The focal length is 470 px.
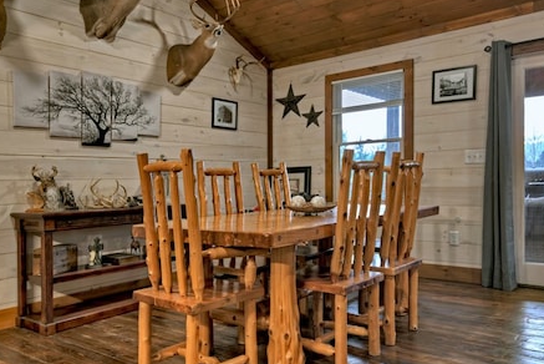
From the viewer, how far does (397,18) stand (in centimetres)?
434

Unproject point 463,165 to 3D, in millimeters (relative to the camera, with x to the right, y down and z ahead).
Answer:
(1720, -154, 4252)

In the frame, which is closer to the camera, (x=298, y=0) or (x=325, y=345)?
(x=325, y=345)

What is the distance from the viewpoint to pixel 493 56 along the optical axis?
3967mm

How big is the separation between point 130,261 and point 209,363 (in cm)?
158

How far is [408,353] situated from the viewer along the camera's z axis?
2597mm

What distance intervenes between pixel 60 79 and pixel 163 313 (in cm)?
191

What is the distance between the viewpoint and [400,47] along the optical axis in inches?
181

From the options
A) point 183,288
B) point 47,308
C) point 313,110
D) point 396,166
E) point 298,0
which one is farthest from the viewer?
point 313,110

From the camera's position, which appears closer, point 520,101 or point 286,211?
point 286,211

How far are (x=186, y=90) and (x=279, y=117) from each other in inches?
55.0

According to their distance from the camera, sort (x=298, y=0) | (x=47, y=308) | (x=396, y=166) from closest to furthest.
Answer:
(x=396, y=166) < (x=47, y=308) < (x=298, y=0)

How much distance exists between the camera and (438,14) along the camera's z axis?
4191mm

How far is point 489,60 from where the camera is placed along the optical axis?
4.08 meters

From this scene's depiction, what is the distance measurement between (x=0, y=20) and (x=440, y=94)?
143 inches

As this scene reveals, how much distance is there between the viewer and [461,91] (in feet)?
13.9

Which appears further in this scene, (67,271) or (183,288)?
(67,271)

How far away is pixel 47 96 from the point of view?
341 cm

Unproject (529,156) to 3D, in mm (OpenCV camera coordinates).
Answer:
(2186, -220, 4028)

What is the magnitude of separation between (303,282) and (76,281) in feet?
6.82

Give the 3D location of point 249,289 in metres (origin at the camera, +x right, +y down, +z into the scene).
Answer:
(-0.11, 0.50, 2.22)

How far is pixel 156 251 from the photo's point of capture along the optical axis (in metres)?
2.15

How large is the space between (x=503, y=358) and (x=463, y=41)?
283cm
